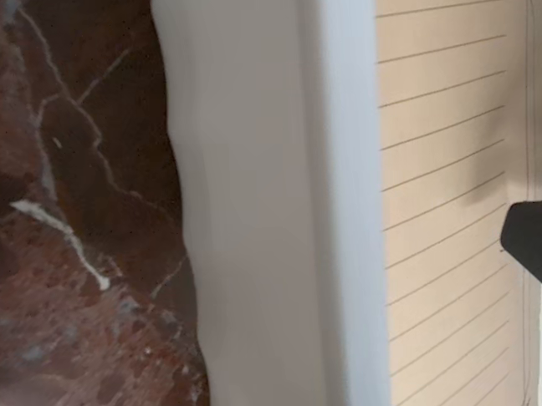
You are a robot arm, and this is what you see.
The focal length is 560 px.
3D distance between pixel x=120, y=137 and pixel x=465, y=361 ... 16.1 cm.
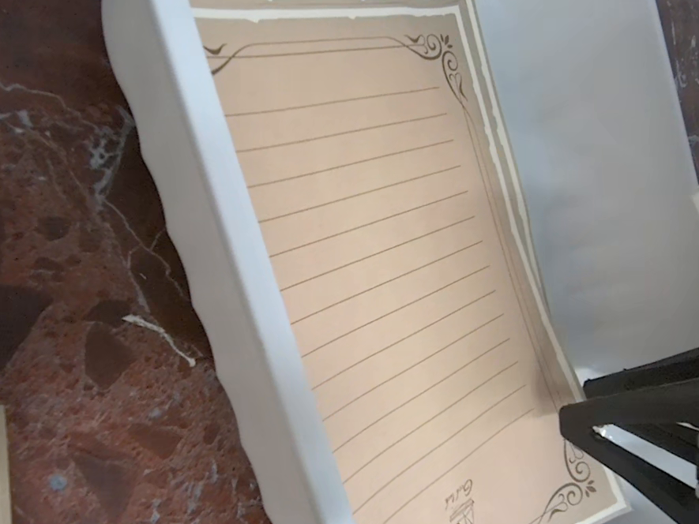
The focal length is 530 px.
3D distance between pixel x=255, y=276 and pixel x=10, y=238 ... 8.7 cm.
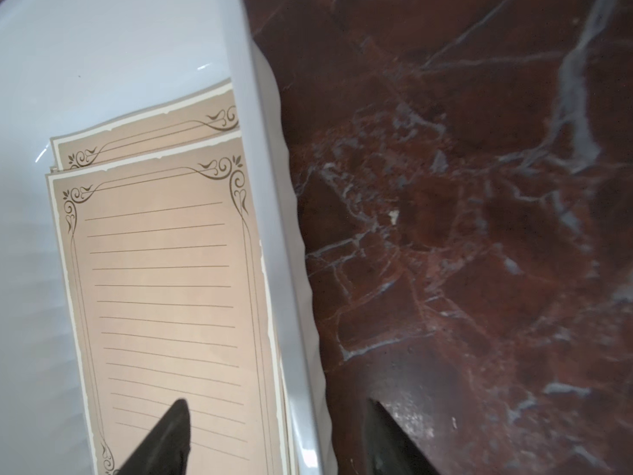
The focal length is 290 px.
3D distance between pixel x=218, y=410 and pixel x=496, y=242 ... 18.5 cm.
